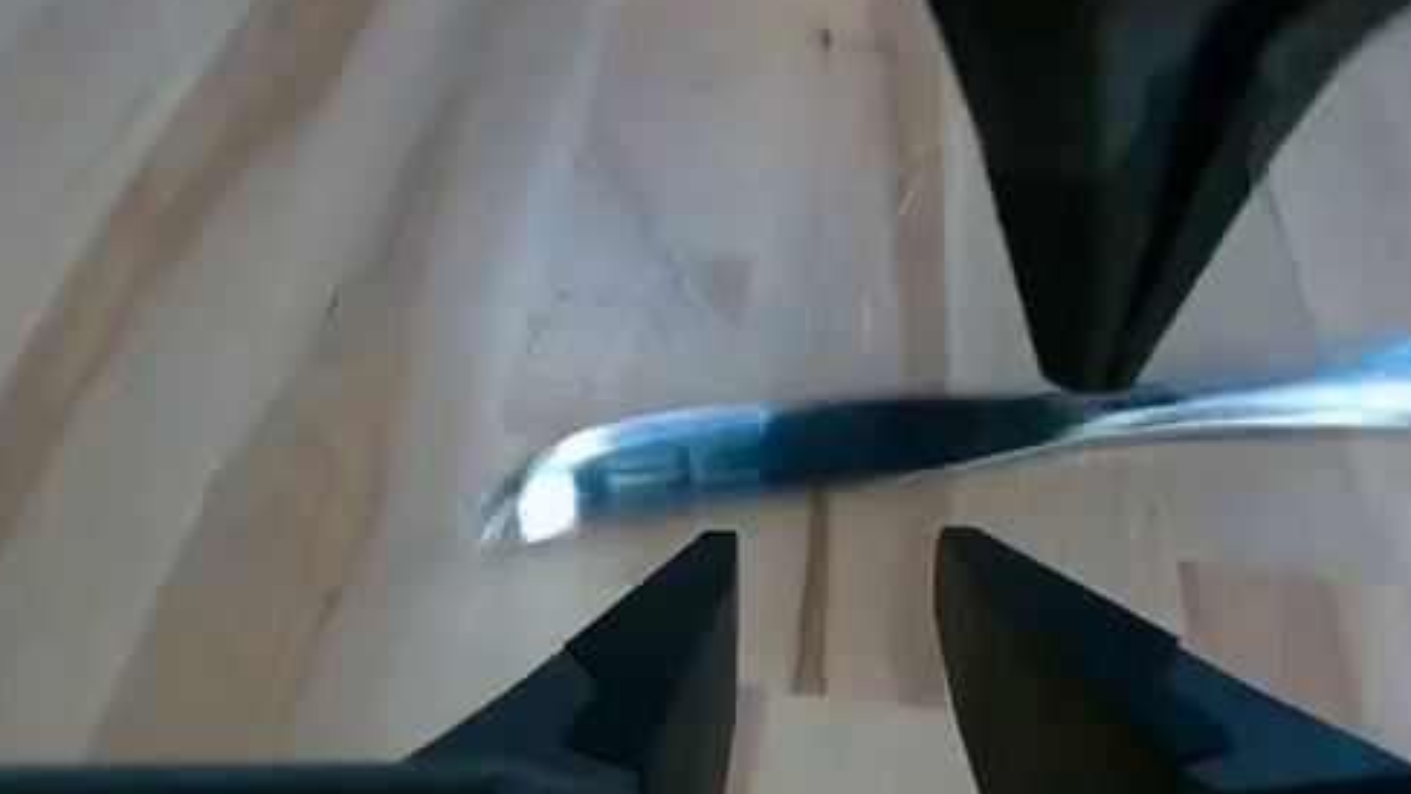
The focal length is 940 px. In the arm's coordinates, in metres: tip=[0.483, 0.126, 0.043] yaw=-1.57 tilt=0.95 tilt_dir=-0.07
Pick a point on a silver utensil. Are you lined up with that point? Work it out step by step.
Silver utensil: pixel (691, 456)
Spot straight below the gripper: (792, 714)
Offset right in the picture: about -0.019 m
Offset up in the picture: about 0.047 m
Picture right, in the arm's axes = (cos(yaw), sin(yaw)) = (cos(-1.57), sin(-1.57)) = (0.001, -1.000)
Picture up, in the arm's axes = (-sin(yaw), cos(yaw)) = (1.000, 0.001)
Move = offset right * picture right + offset up * picture up = -0.019 * (0.001, -1.000) + 0.047 * (1.000, 0.001) = (0.047, 0.019) m
Target = tip + move = (0.483, 0.126) + (0.047, 0.019) = (0.530, 0.145) m
Length of the move = sqrt(0.047^2 + 0.019^2) = 0.051 m
Lined up (within 0.02 m)? 0.051 >= 0.02, so no
